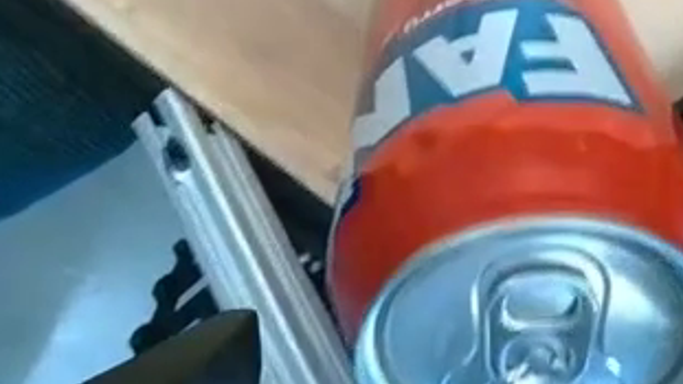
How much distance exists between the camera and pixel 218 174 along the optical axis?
0.735 feet

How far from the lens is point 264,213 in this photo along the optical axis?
0.744 ft

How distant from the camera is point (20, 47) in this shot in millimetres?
228

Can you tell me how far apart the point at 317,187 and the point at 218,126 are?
3.9cm

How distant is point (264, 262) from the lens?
8.58 inches

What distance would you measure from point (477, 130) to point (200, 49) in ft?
0.439

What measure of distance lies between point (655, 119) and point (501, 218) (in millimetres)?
33

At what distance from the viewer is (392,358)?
0.116m

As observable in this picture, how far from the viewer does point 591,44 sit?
0.392 ft

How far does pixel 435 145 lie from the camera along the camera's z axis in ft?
0.356

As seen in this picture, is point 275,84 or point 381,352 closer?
point 381,352

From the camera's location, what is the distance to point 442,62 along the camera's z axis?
0.400 feet

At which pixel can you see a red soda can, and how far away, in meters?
[525,264], 0.103 meters

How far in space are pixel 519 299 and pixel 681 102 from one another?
0.136m

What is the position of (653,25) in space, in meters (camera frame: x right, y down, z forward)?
(0.090, -0.048, 0.199)

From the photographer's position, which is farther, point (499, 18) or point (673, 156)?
point (499, 18)

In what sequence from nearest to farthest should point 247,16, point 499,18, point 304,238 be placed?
point 499,18 → point 247,16 → point 304,238

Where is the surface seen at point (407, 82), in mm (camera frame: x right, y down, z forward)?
(12, -19, 125)
